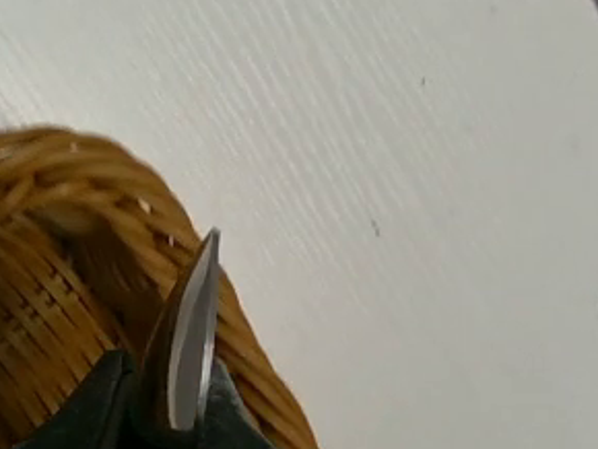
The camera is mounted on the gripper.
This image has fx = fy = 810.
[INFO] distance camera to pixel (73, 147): 16.8cm
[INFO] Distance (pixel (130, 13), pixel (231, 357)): 11.0cm
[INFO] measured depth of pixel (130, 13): 23.6cm
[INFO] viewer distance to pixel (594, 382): 33.0cm
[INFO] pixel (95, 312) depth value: 21.9cm
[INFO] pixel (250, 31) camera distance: 25.5cm
